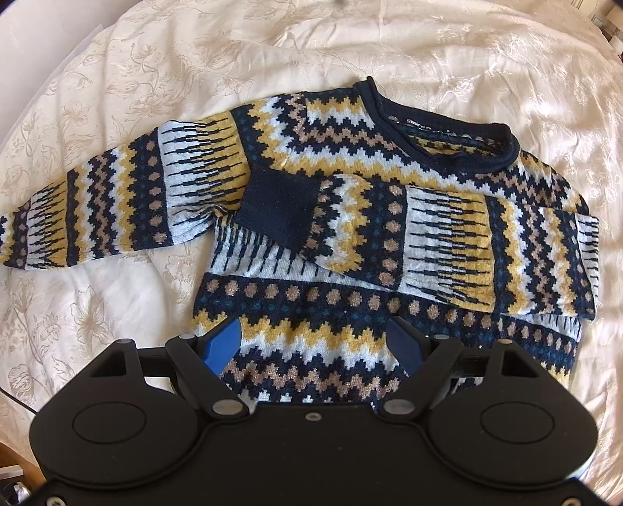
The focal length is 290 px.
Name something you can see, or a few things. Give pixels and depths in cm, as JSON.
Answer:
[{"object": "small knitted sweater", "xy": [351, 218], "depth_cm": 24.6}, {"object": "cream bedspread", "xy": [117, 78], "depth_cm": 30.9}]

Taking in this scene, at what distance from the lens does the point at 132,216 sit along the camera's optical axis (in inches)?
9.30

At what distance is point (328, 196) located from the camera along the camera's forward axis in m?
0.253

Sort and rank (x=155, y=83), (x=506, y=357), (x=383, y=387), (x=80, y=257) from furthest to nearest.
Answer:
1. (x=155, y=83)
2. (x=80, y=257)
3. (x=383, y=387)
4. (x=506, y=357)

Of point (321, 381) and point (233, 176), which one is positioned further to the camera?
point (233, 176)

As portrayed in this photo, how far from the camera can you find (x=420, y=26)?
34.5 cm

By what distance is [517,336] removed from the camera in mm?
211

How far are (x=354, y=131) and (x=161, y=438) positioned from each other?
29.1cm

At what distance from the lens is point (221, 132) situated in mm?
271

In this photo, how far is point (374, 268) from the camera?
0.232 meters

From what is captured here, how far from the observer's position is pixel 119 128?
0.275m

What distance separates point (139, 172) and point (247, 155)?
0.375ft

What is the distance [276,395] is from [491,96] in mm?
430

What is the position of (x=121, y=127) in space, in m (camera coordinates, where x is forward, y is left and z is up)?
(0.277, 0.242, 0.160)

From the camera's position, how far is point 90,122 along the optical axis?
276mm

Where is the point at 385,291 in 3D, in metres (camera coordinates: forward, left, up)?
(0.233, -0.058, -0.030)

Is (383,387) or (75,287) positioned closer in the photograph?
(383,387)

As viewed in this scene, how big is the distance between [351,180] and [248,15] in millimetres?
387
